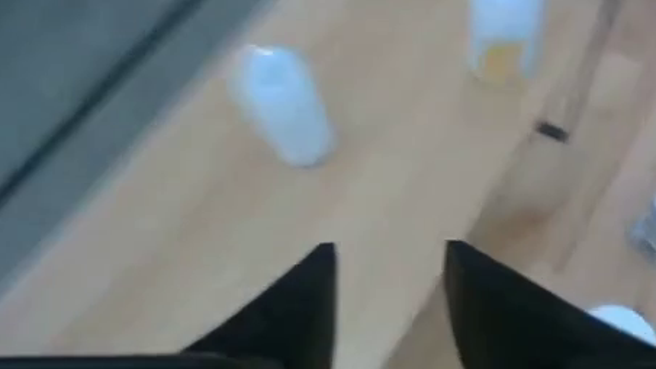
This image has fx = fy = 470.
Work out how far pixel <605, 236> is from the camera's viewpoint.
About 13.6 in.

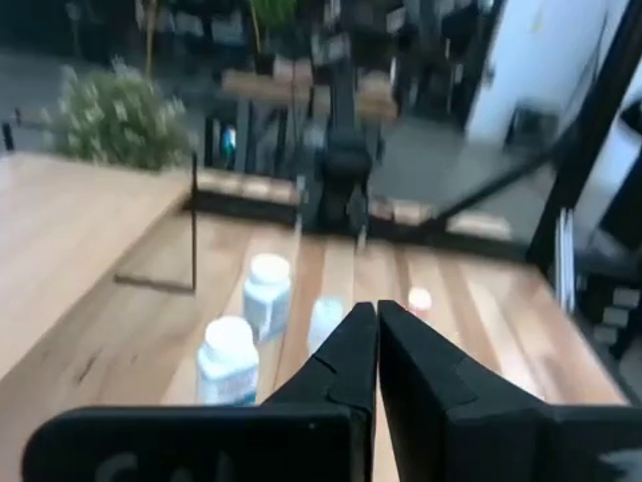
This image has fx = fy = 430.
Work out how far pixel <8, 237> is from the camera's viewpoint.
About 13.1 in.

